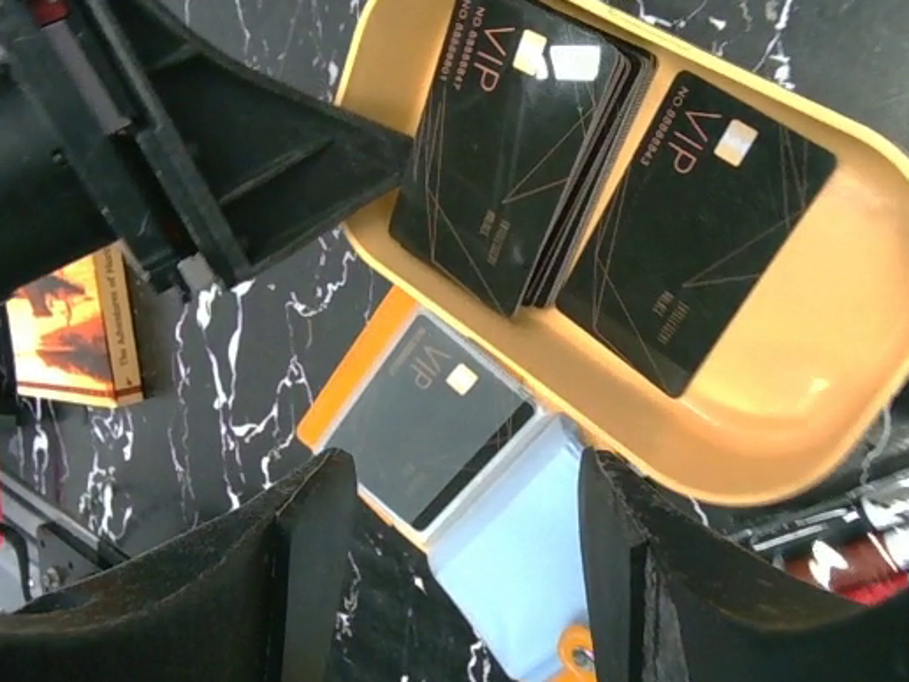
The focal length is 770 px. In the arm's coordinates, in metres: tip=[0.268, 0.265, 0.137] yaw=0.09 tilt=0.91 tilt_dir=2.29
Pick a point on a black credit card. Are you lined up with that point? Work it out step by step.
Black credit card: at (725, 176)
Spot straight below the gripper: (688, 378)
Gap right in the image ≈ 0.011 m
Gap up in the image ≈ 0.061 m
Image right, in the arm's axes = (cos(yaw), sin(yaw)) = (cos(0.09), sin(0.09)) = (0.996, 0.090)
Image up, in the arm's axes = (-sin(yaw), cos(yaw)) = (-0.090, 0.996)
Move = gap right * image right + gap up * image up = 0.011 * (0.996, 0.090) + 0.061 * (-0.090, 0.996) = (0.005, 0.062) m
New position = tip + move = (0.268, 0.265) + (0.005, 0.062) = (0.273, 0.327) m
Length of the move = sqrt(0.005^2 + 0.062^2) = 0.062 m
Lined up (within 0.02 m)? 0.062 >= 0.02, so no
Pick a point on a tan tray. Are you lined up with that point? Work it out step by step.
Tan tray: at (832, 329)
Spot straight below the gripper: (688, 378)
Gap right in the image ≈ 0.042 m
Gap up in the image ≈ 0.018 m
Image right, in the arm's axes = (cos(yaw), sin(yaw)) = (cos(0.09), sin(0.09)) = (0.996, 0.090)
Image up, in the arm's axes = (-sin(yaw), cos(yaw)) = (-0.090, 0.996)
Move = gap right * image right + gap up * image up = 0.042 * (0.996, 0.090) + 0.018 * (-0.090, 0.996) = (0.040, 0.022) m
New position = tip + move = (0.268, 0.265) + (0.040, 0.022) = (0.308, 0.287) m
Length of the move = sqrt(0.040^2 + 0.022^2) = 0.046 m
Lined up (within 0.02 m)? 0.046 >= 0.02, so no
